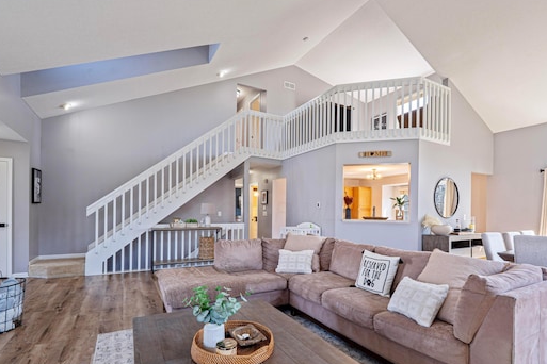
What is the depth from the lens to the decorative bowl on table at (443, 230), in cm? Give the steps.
Opposite edges: (430, 229), (453, 230)
True size across the view ≈ 40.8 cm
Size in pixels = √((453 - 430)² + (230 - 229)²) = 23 px
Focal length ≈ 300 px
Depth = focal length · true size / size in pixels = 300 · 40.8 / 23 = 532.2 cm
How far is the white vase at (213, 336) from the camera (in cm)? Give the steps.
Opposite edges: (213, 323), (213, 350)
True size across the view ≈ 15.0 cm
Size in pixels = 350 - 323 = 27 px
Depth = focal length · true size / size in pixels = 300 · 15.0 / 27 = 166.7 cm
